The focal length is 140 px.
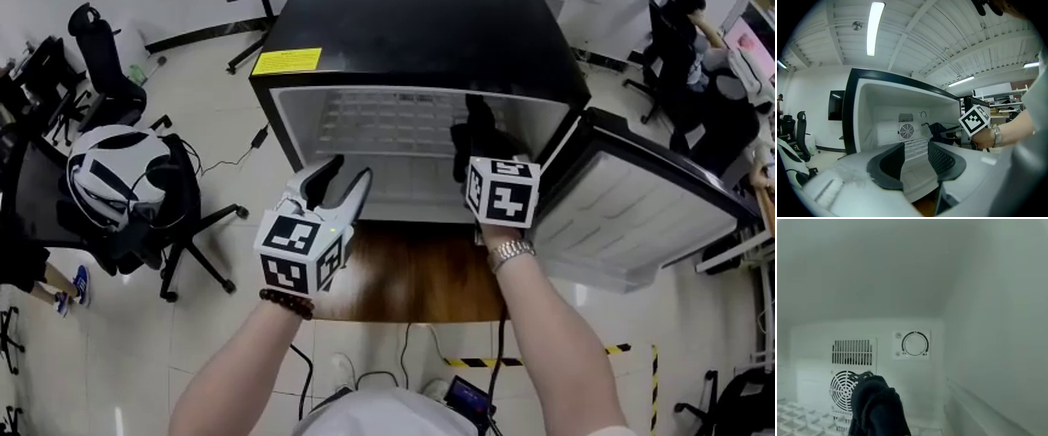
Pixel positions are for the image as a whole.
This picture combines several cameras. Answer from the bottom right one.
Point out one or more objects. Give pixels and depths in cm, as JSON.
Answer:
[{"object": "rack", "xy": [784, 420], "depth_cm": 13.6}]

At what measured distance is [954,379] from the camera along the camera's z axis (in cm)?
15.8

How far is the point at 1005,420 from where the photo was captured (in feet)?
0.228

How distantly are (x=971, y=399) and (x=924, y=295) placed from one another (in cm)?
12.1

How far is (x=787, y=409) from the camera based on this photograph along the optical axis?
7.00 inches

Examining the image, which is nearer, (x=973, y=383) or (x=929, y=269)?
(x=973, y=383)

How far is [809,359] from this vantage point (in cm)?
25.0

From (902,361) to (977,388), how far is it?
0.155 metres

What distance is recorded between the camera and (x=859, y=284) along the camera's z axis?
5.69 inches

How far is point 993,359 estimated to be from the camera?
7.8 centimetres

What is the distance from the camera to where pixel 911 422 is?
0.674 feet

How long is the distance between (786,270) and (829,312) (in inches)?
4.88

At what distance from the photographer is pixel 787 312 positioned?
0.623ft

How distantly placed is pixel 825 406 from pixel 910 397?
18.2cm

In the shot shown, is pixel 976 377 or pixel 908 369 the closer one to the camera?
pixel 976 377

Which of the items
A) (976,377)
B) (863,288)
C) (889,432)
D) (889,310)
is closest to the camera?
(889,432)

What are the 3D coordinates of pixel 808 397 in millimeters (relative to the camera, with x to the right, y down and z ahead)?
(-232, 147, 232)

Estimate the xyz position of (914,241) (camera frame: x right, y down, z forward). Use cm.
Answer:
(0.3, -5.7, 9.3)
